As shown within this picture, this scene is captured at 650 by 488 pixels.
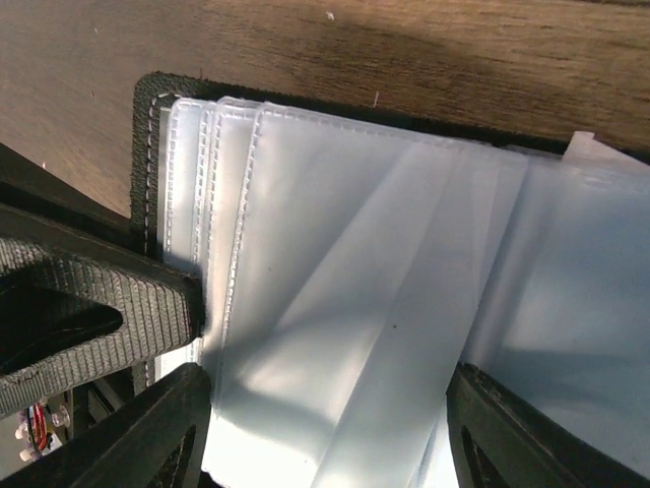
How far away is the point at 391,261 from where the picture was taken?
0.081 metres

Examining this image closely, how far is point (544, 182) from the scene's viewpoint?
0.074m

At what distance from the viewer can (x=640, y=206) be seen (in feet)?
0.228

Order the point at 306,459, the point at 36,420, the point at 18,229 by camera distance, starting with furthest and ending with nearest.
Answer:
the point at 36,420
the point at 306,459
the point at 18,229

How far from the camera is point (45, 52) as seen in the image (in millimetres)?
220

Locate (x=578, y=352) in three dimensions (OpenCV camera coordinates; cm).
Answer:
(5.1, 2.2, 7.9)

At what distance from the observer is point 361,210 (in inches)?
3.11

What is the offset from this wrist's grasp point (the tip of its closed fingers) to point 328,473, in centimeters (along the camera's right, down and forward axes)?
(0.0, 2.3, 0.4)

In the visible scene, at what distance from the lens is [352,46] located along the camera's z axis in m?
0.103

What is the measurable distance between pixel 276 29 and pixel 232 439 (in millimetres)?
116

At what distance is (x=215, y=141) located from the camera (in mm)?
77

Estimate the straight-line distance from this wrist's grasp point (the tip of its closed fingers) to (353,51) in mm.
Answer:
85

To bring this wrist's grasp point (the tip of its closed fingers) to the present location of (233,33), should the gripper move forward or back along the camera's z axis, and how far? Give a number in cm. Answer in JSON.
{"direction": "forward", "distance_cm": 3.3}

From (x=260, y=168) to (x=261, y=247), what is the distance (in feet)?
0.054

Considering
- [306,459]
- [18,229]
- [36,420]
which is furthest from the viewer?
[36,420]

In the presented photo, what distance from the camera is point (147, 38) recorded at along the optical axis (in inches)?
6.23

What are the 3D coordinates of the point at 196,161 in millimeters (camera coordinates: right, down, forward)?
(-25, -17, 79)

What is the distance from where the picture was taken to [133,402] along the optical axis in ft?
0.233

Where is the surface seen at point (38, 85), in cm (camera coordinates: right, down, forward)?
(-17.0, -9.4, 23.3)

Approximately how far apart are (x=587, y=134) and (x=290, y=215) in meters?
0.059

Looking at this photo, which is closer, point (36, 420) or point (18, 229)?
point (18, 229)

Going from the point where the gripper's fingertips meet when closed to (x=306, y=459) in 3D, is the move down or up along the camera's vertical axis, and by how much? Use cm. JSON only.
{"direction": "down", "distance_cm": 2.0}

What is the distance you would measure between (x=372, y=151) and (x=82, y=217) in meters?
0.071

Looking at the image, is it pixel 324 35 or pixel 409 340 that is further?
pixel 324 35

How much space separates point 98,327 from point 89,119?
153 millimetres

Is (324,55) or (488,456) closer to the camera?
(488,456)

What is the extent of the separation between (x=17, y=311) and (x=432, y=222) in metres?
0.092
